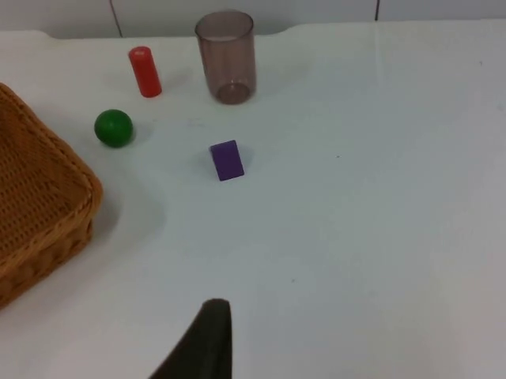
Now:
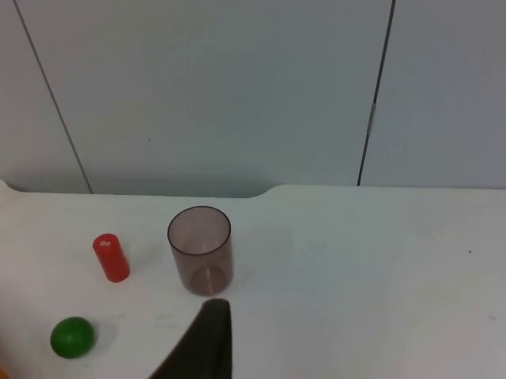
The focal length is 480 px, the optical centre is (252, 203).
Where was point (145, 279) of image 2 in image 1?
[175, 96]
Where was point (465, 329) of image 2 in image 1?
[471, 119]
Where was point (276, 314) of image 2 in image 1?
[295, 116]
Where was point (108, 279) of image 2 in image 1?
[142, 94]
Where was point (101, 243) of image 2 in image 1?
[136, 53]
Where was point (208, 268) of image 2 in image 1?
[232, 64]
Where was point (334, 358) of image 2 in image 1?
[347, 142]
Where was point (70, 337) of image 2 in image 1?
[112, 124]
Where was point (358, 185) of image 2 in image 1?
[375, 20]
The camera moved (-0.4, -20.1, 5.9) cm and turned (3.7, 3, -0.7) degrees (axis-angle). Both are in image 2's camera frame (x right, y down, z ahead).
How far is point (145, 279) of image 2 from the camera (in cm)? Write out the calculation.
Same point in image 1: (175, 96)
Lens distortion: small
Corrected for the turn = (175, 96) rotated by (-3.7, -3, 0.7) degrees = (151, 126)
Disparity in y = 126 - 279 = -153 px
Pixels from centre = 126 - 203 = -77 px
Depth = (focal length * move down - pixels from centre * move ahead) / disparity = (480 * (-20.1) - (-77) * 5.9) / (-153) = (-9648 - (-454.3)) / (-153) = -9193.7 / (-153) = 60.1 cm
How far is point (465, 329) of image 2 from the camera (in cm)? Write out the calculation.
Same point in image 1: (471, 119)
Lens distortion: small
Corrected for the turn = (471, 119) rotated by (-3.7, -3, 0.7) degrees = (440, 155)
Disparity in y = 155 - 329 = -174 px
Pixels from centre = 155 - 203 = -48 px
Depth = (focal length * move down - pixels from centre * move ahead) / disparity = (480 * (-20.1) - (-48) * 5.9) / (-174) = (-9648 - (-283.2)) / (-174) = -9364.8 / (-174) = 53.8 cm
